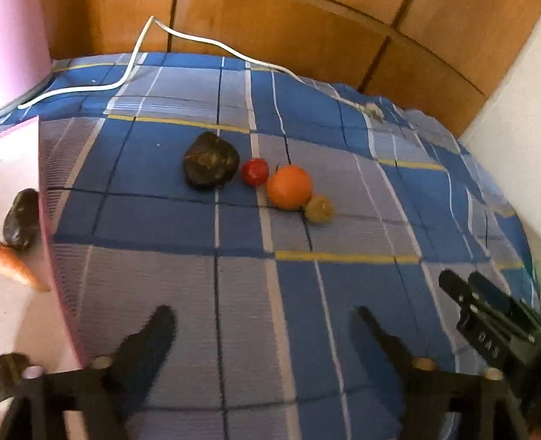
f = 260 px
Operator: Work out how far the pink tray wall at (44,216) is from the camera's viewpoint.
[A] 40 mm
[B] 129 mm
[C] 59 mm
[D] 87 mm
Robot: B
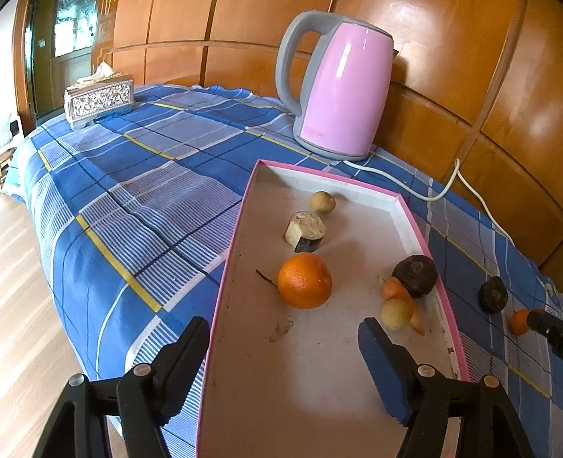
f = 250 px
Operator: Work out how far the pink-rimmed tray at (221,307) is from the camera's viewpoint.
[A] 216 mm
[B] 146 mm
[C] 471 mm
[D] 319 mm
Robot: B
